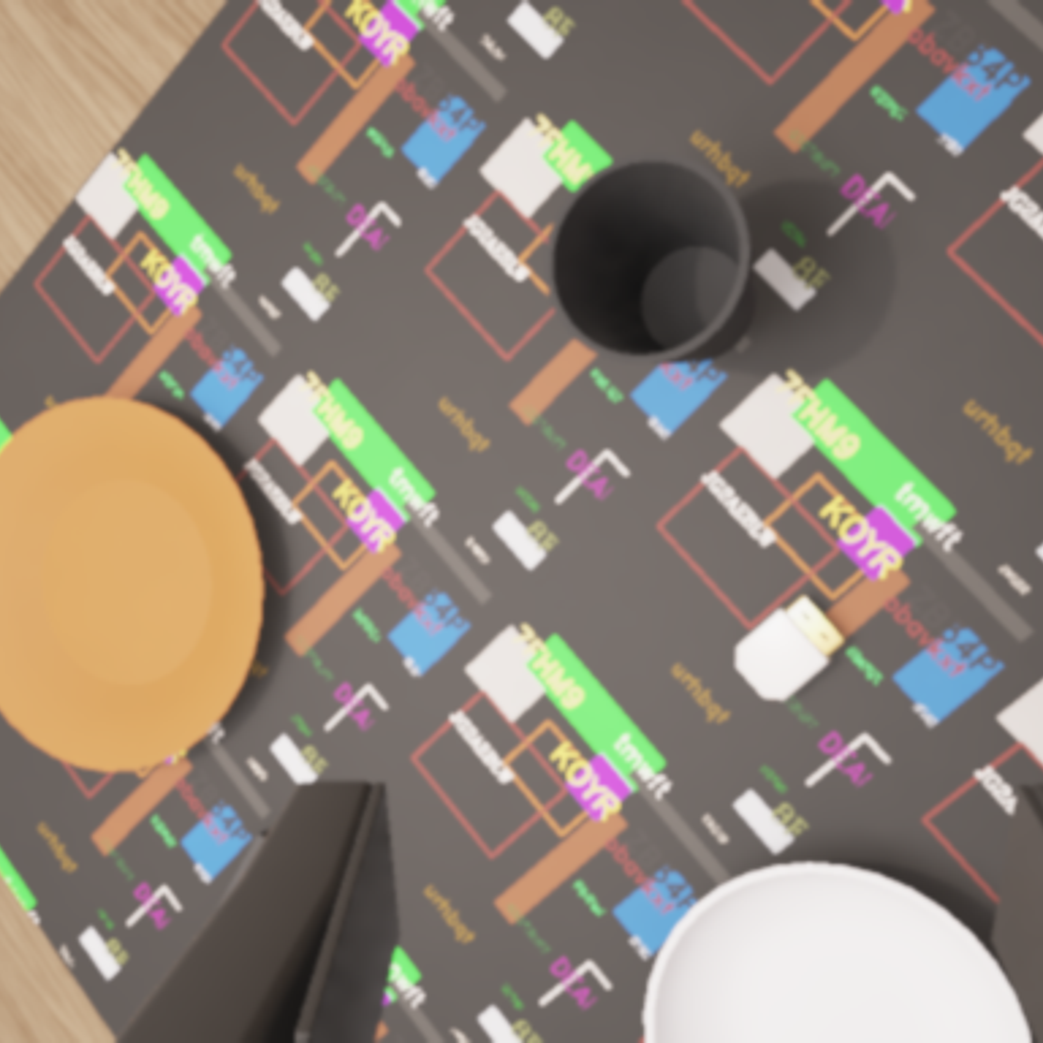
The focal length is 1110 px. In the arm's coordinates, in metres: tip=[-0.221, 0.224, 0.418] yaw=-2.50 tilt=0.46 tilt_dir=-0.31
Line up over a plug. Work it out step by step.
Plug: at (789, 650)
Going straight down, the gripper lands at: (864, 598)
Error right in the picture: about -0.029 m
Error up in the picture: about -0.021 m
Picture right, in the arm's axes = (cos(yaw), sin(yaw)) = (cos(-2.50), sin(-2.50)) = (-0.801, -0.598)
Picture up, in the arm's axes = (-sin(yaw), cos(yaw)) = (0.598, -0.801)
Move = error right * picture right + error up * picture up = -0.029 * (-0.801, -0.598) + (-0.021) * (0.598, -0.801) = (0.011, 0.034) m
Goal = tip + move = (-0.221, 0.224) + (0.011, 0.034) = (-0.210, 0.258) m
Length of the move = sqrt(0.011^2 + 0.034^2) = 0.036 m
Already lined up (within 0.02 m)? 0.036 >= 0.02, so no
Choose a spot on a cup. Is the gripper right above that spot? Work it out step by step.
Cup: at (653, 262)
Going straight down, the gripper lands at: (864, 598)
Error right in the picture: about -0.085 m
Error up in the picture: about 0.141 m
Picture right, in the arm's axes = (cos(yaw), sin(yaw)) = (cos(-2.50), sin(-2.50)) = (-0.801, -0.598)
Picture up, in the arm's axes = (-sin(yaw), cos(yaw)) = (0.598, -0.801)
Move = error right * picture right + error up * picture up = -0.085 * (-0.801, -0.598) + 0.141 * (0.598, -0.801) = (0.152, -0.062) m
Goal = tip + move = (-0.221, 0.224) + (0.152, -0.062) = (-0.069, 0.162) m
Length of the move = sqrt(0.152^2 + (-0.062)^2) = 0.164 m
Lined up (within 0.02 m)? 0.164 >= 0.02, so no
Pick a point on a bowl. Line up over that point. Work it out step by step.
Bowl: at (827, 968)
Going straight down, the gripper lands at: (864, 598)
Error right in the picture: about -0.016 m
Error up in the picture: about -0.153 m
Picture right, in the arm's axes = (cos(yaw), sin(yaw)) = (cos(-2.50), sin(-2.50)) = (-0.801, -0.598)
Picture up, in the arm's axes = (-sin(yaw), cos(yaw)) = (0.598, -0.801)
Move = error right * picture right + error up * picture up = -0.016 * (-0.801, -0.598) + (-0.153) * (0.598, -0.801) = (-0.079, 0.132) m
Goal = tip + move = (-0.221, 0.224) + (-0.079, 0.132) = (-0.300, 0.356) m
Length of the move = sqrt((-0.079)^2 + 0.132^2) = 0.154 m
Already lined up (within 0.02 m)? 0.154 >= 0.02, so no
